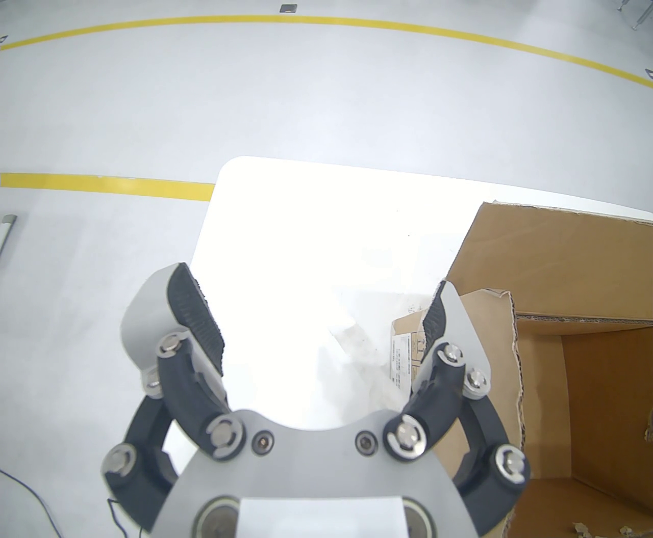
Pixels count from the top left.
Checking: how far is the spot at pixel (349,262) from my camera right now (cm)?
Estimated at 44.2 centimeters.
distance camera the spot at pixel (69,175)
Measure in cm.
122.4 centimeters or so.
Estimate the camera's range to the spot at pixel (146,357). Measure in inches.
Looks like 3.5 inches.
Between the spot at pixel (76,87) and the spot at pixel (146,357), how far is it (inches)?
Around 93.2 inches, point to point.
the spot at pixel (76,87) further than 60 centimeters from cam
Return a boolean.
True
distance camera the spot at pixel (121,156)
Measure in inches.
49.4 inches from the camera.
